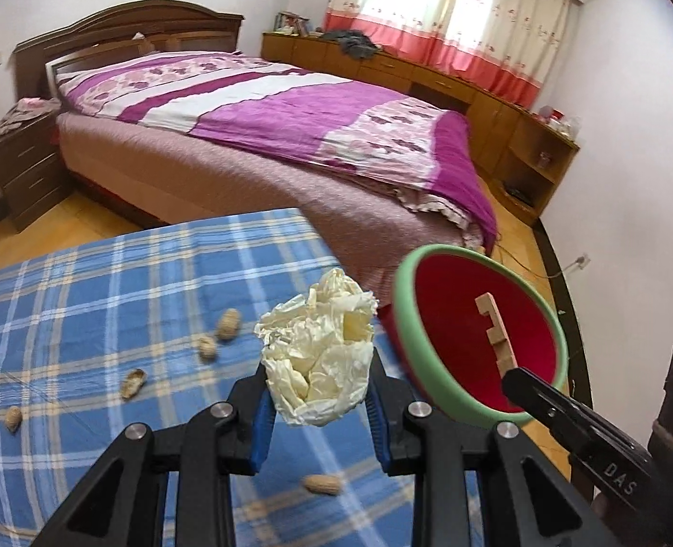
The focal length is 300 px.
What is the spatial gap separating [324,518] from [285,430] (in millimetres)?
78

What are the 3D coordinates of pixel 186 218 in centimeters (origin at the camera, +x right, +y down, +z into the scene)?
(-47.8, -17.8, 85.1)

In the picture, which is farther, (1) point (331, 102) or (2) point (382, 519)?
(1) point (331, 102)

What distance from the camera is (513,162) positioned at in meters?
2.14

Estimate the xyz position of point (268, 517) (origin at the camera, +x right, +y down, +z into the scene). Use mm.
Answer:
(-46, 172, 150)

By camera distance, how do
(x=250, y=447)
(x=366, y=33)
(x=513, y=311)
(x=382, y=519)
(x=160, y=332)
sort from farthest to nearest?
1. (x=366, y=33)
2. (x=513, y=311)
3. (x=160, y=332)
4. (x=382, y=519)
5. (x=250, y=447)

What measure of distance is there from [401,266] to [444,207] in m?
0.38

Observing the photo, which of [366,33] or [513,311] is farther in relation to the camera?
[366,33]

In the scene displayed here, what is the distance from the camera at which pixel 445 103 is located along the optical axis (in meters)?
2.40

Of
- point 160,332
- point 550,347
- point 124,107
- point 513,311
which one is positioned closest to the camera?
point 160,332

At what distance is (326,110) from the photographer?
1031mm

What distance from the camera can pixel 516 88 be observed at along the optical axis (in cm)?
220.2

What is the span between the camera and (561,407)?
0.365 ft

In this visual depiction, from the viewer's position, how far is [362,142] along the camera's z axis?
706 millimetres

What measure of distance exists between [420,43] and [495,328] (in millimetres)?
3349

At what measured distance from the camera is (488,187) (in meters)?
2.34

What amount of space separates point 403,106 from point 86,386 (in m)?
1.70

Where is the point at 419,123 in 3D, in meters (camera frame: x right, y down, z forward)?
(0.380, -0.677, 1.173)

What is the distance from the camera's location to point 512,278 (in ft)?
1.23

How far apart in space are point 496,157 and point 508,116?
0.42m

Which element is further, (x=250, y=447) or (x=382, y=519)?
(x=382, y=519)

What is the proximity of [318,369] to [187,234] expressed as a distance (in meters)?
0.31

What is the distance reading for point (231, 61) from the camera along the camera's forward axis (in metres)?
1.66
